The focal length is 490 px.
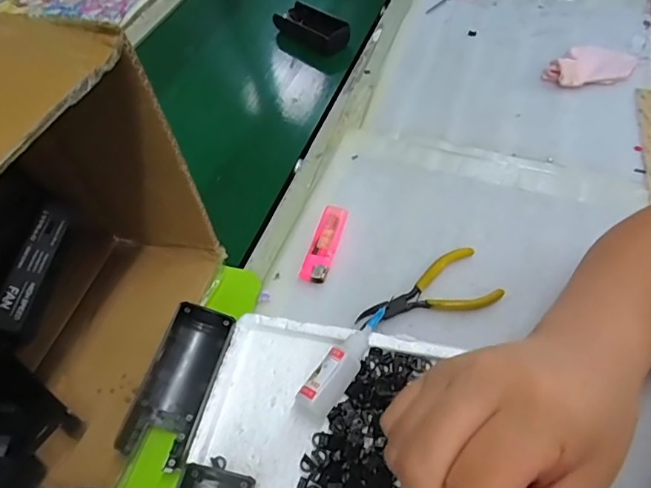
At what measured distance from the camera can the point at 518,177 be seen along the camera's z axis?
475 mm

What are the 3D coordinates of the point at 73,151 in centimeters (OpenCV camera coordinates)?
(-18.2, -6.7, 35.4)

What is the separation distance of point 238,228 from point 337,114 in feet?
3.282

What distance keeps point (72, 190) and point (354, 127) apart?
285 millimetres

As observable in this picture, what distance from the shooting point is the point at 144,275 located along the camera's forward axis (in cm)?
42.2

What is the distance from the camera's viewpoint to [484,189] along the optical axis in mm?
468

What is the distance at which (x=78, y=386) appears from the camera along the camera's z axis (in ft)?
1.197

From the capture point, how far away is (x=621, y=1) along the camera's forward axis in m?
0.650

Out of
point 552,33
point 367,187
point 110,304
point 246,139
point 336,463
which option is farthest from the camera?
point 246,139

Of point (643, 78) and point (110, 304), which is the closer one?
point (110, 304)

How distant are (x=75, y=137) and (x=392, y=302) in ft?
0.865

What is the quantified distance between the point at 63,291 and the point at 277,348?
7.80 inches

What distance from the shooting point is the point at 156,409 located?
0.341 m

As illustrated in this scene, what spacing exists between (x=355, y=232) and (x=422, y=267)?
0.068m

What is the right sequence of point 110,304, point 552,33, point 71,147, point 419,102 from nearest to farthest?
point 71,147
point 110,304
point 419,102
point 552,33

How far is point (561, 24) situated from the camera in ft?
2.062

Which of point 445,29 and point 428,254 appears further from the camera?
point 445,29

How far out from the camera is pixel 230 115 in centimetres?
125.6

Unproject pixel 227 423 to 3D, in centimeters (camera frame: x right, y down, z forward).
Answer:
(-6.7, 12.1, 33.1)

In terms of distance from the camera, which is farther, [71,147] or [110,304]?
[110,304]

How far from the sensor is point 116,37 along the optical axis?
0.854 feet

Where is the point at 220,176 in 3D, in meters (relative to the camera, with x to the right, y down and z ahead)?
(-0.300, -0.194, 1.400)

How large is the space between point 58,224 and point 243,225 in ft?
3.662
